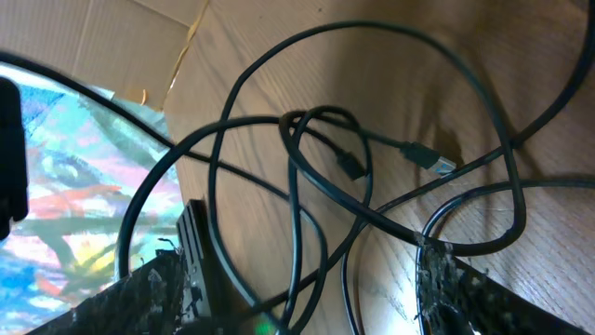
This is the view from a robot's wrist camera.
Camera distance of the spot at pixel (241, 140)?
409 millimetres
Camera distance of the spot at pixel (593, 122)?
149 millimetres
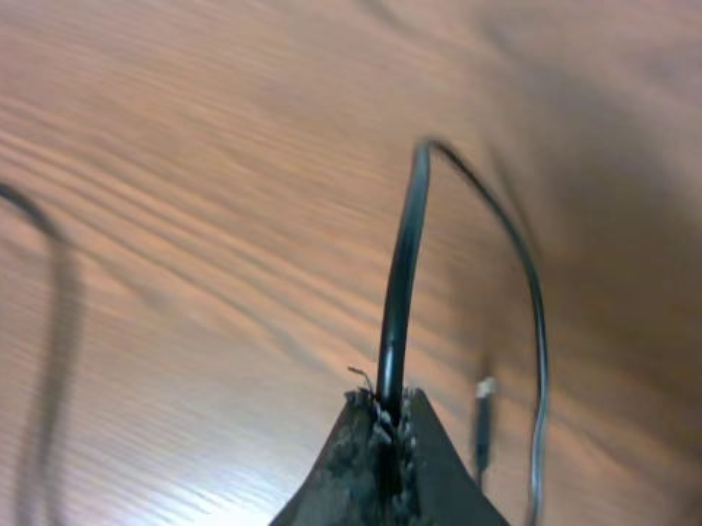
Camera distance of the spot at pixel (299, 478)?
237 millimetres
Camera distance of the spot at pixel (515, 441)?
234 millimetres
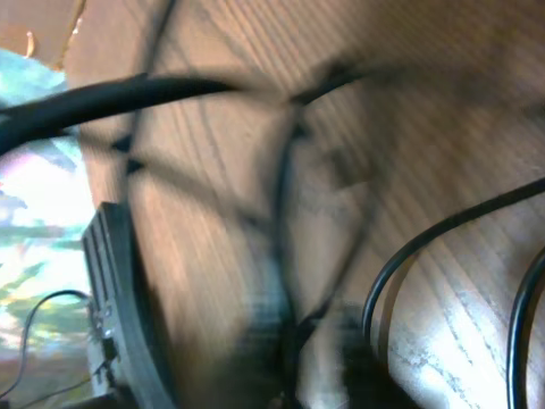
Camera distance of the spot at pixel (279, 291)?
217 millimetres
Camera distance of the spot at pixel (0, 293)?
989 millimetres
